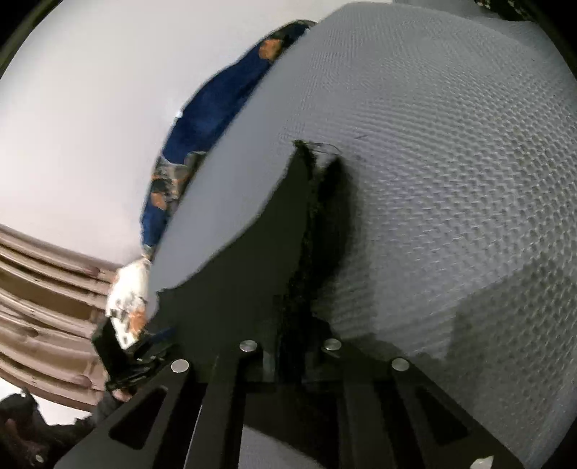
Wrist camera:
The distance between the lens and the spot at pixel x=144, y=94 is 392 mm.
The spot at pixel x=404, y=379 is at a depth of 56 mm.
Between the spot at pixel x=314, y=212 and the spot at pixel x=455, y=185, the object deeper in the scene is the spot at pixel x=314, y=212.
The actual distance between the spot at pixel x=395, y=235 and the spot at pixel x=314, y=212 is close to 57 mm.
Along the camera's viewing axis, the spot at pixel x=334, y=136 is 152 mm out.
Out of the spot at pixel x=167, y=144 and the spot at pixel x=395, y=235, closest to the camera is the spot at pixel x=395, y=235.
